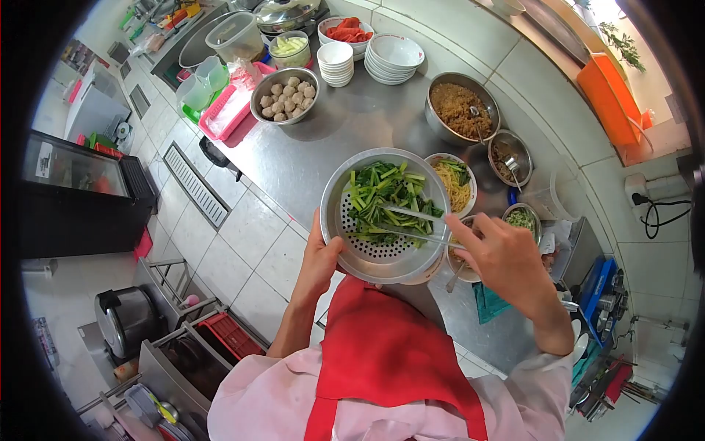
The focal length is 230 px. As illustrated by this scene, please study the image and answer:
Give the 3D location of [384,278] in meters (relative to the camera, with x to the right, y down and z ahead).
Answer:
(0.032, 0.092, 0.367)

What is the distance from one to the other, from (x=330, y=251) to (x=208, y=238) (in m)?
1.64

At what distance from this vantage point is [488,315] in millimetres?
558

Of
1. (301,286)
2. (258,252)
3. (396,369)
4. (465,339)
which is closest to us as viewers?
(396,369)

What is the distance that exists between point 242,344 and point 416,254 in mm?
1350

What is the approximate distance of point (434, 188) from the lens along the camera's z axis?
38.7 cm

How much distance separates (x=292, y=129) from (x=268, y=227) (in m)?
1.04

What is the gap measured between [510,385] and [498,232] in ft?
0.90

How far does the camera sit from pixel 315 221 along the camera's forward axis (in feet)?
1.14

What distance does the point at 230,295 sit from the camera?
1446 mm

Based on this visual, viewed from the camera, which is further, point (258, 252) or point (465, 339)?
point (258, 252)

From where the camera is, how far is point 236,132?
22.52 inches

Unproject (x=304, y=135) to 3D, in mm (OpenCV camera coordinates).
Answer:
(-169, -244, 578)

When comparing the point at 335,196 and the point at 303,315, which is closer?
the point at 303,315

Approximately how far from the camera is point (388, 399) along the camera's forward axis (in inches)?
7.22

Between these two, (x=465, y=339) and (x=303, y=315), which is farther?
(x=465, y=339)

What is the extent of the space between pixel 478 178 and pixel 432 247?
391 millimetres

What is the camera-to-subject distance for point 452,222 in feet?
0.86

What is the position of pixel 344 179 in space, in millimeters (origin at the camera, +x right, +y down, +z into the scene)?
(-34, -72, 371)

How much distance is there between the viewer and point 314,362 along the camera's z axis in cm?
24.5

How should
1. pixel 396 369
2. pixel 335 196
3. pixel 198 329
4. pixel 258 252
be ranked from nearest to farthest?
pixel 396 369, pixel 335 196, pixel 198 329, pixel 258 252

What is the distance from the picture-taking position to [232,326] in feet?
4.00

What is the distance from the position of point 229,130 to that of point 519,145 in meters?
0.91
